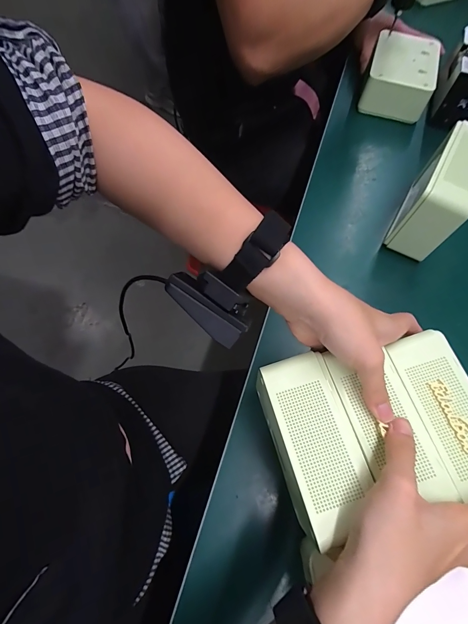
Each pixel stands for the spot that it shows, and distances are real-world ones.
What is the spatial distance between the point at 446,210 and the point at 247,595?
0.434 m

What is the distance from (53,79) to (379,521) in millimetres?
321

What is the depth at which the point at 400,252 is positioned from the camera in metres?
0.416

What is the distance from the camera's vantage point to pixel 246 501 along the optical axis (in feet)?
0.991

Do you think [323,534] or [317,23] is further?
[317,23]

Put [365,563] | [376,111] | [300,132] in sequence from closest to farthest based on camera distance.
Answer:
[365,563], [376,111], [300,132]

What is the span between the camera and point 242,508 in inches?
11.82

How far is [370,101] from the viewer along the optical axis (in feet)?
1.727

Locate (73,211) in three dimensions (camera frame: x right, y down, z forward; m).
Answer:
(-0.670, -0.416, 1.325)

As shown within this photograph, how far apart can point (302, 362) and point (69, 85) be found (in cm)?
24.5

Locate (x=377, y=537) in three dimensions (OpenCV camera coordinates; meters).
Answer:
(0.084, 0.132, 0.175)

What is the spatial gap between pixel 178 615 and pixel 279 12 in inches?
25.80

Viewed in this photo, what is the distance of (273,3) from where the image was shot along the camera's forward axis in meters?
0.382

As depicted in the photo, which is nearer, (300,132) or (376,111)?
(376,111)

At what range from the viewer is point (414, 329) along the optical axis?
279 millimetres

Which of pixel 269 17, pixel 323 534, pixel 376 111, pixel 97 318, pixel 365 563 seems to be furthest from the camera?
pixel 97 318

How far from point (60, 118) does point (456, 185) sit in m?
0.379

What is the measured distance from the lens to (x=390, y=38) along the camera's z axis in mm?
543

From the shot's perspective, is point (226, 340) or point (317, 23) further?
point (317, 23)

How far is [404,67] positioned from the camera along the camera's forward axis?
50.8cm

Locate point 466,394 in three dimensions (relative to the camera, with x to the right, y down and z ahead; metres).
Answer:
(0.186, 0.067, 0.242)

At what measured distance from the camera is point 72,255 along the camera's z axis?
4.410 ft

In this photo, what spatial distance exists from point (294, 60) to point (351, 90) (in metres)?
0.198
